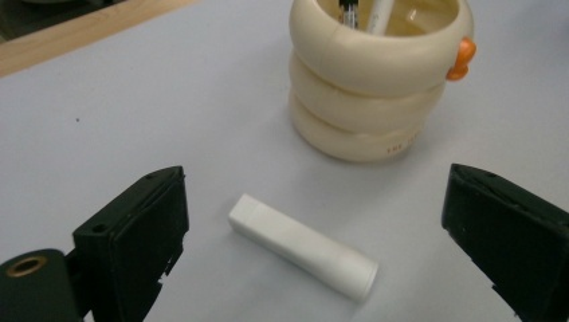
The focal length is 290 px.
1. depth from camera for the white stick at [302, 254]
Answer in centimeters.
16.2 cm
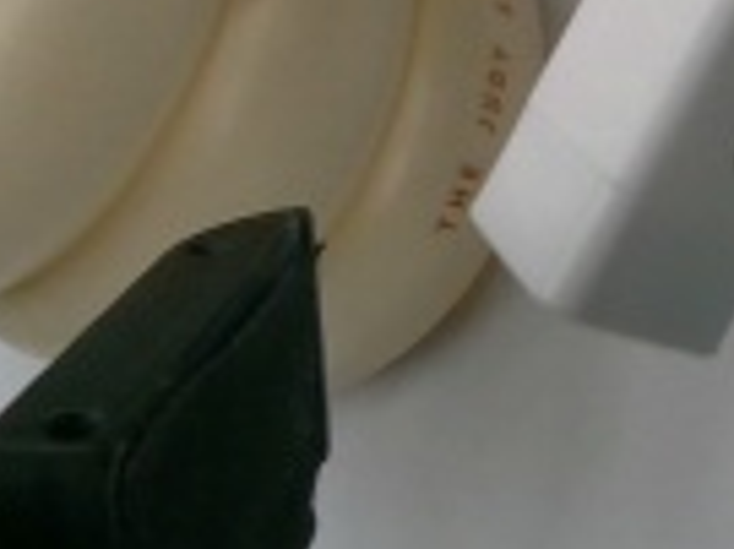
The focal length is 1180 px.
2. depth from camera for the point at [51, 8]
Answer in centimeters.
14.3 cm
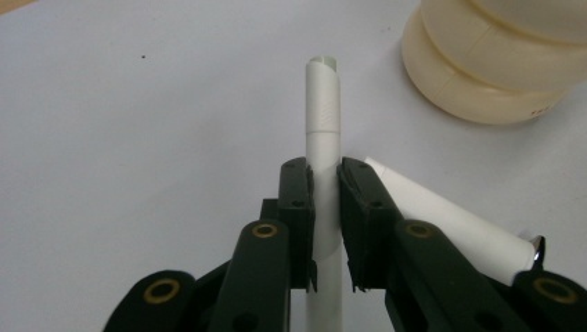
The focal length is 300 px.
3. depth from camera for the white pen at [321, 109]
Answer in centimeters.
9.9 cm
